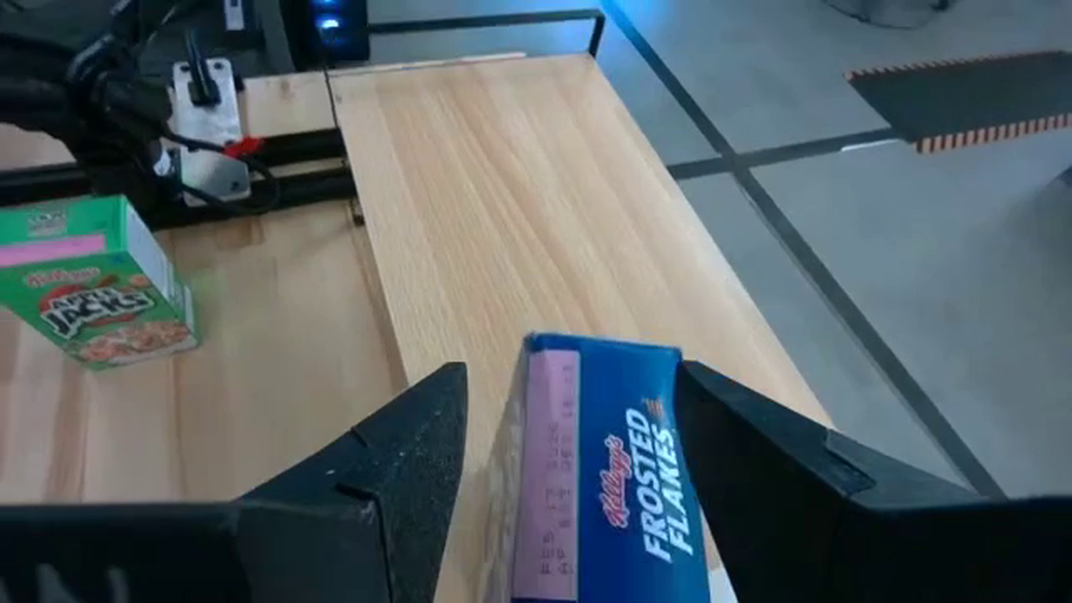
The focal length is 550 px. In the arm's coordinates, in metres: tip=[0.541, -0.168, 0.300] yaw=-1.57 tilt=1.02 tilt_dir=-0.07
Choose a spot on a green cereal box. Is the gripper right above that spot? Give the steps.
Green cereal box: pixel (91, 285)
Where the gripper would land: (516, 553)
Gap right in the picture ≈ -0.251 m
Gap up in the picture ≈ 0.143 m
Picture right, in the arm's axes = (cos(yaw), sin(yaw)) = (cos(-1.57), sin(-1.57)) = (0.001, -1.000)
Picture up, in the arm's axes = (-sin(yaw), cos(yaw)) = (1.000, 0.001)
Move = gap right × picture right + gap up × picture up = -0.251 × (0.001, -1.000) + 0.143 × (1.000, 0.001) = (0.143, 0.251) m
Target = tip + move = (0.541, -0.168) + (0.143, 0.251) = (0.684, 0.083) m
Length of the move = √(0.143² + 0.251²) = 0.289 m
Lined up (within 0.02 m)? 0.289 ≥ 0.02, so no
